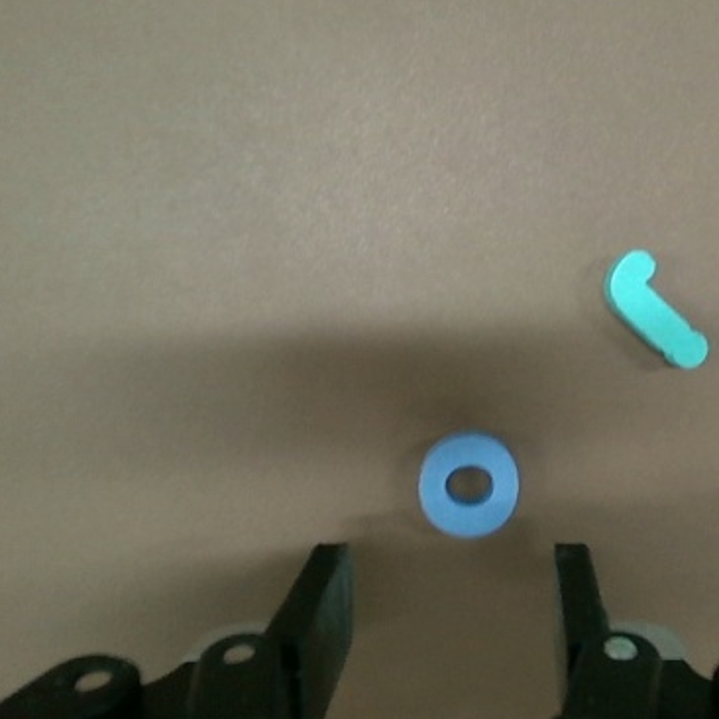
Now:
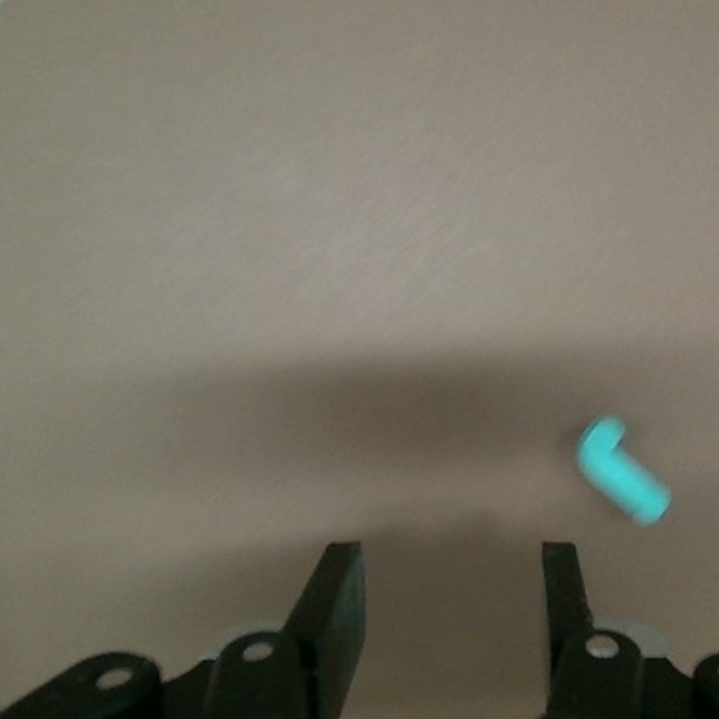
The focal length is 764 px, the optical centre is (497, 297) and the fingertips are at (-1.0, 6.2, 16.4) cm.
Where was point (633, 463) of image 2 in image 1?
[666, 305]
